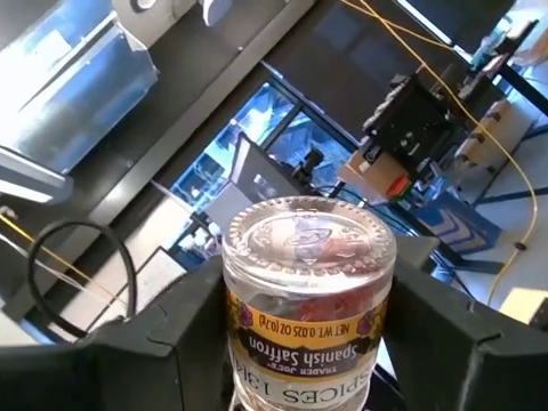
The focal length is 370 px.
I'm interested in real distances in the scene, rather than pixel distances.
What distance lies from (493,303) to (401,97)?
1.367m

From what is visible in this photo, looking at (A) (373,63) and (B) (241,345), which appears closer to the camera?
(B) (241,345)

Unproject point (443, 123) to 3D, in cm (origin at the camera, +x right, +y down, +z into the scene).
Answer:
(109.9, -52.9, 241.1)

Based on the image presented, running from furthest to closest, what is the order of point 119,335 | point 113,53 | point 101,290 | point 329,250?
point 101,290 → point 113,53 → point 329,250 → point 119,335

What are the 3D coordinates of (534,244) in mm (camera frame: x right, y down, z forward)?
(1609, 244, 2286)

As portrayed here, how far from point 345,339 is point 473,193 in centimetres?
384.0

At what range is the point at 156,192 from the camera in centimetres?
318.1

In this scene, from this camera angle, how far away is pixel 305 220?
0.096 metres

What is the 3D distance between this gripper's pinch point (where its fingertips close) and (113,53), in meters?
2.593

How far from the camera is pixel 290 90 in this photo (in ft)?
10.718

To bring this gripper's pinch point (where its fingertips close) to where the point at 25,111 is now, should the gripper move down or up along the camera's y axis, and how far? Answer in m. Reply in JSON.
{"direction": "up", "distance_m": 0.541}

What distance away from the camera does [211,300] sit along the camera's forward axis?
79mm

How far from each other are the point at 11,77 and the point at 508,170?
144.00 inches

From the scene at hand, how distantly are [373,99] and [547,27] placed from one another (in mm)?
2095

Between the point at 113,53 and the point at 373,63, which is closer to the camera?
the point at 113,53

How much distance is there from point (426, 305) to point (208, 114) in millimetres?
3149

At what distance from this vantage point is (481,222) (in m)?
2.745

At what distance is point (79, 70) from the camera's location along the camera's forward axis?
2140 millimetres

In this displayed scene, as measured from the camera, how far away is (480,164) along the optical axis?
3.731 m

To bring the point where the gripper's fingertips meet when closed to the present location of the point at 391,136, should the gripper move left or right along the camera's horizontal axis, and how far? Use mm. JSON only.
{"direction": "right", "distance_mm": 742}

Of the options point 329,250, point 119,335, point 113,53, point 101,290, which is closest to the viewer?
point 119,335

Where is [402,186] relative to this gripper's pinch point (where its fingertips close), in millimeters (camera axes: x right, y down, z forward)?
(823, -140, 2305)

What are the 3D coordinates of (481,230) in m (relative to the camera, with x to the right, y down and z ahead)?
(1.511, 0.180, 2.708)

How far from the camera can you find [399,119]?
234.6 centimetres

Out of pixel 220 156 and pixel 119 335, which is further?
pixel 220 156

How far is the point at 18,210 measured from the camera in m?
2.861

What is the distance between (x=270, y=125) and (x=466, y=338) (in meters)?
3.307
